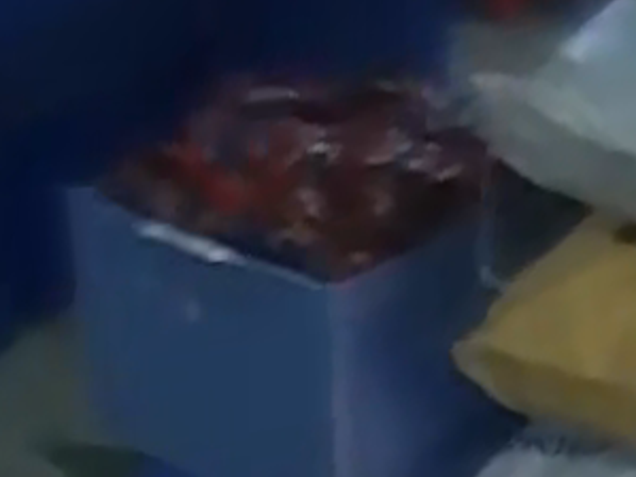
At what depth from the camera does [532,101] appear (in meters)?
1.377

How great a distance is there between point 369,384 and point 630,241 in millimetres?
291

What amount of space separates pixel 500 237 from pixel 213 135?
0.360m

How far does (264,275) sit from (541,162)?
0.258 meters

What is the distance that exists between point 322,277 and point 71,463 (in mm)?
731

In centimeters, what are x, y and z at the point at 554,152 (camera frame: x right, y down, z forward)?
(19.2, -7.0, 136.4)

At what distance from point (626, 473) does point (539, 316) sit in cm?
17.0

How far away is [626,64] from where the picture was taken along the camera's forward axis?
4.433 feet

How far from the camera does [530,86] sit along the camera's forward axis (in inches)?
54.58

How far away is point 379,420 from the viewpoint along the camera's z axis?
1564 mm

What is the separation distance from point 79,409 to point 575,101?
1026 millimetres

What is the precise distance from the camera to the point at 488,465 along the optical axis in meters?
1.612

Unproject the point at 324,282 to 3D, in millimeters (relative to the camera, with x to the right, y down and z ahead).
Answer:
(6, 39, 1486)

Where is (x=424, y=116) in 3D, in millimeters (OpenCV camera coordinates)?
(107, -123, 1690)

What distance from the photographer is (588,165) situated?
1345 mm

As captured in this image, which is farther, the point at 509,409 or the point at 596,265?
the point at 509,409

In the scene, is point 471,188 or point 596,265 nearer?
point 596,265

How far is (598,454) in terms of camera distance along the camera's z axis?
1.523m

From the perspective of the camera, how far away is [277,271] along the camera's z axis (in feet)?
4.832

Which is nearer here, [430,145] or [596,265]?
[596,265]

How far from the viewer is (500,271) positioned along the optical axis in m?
1.528
